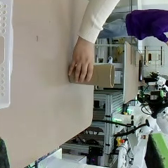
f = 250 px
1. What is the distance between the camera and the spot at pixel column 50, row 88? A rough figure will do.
Approximately 77 cm
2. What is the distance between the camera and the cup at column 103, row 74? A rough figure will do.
Approximately 92 cm
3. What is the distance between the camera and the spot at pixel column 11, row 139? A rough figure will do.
Approximately 59 cm
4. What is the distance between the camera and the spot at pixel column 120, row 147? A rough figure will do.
Approximately 282 cm
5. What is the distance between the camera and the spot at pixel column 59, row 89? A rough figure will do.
Approximately 84 cm
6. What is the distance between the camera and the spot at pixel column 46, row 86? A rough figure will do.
Approximately 75 cm
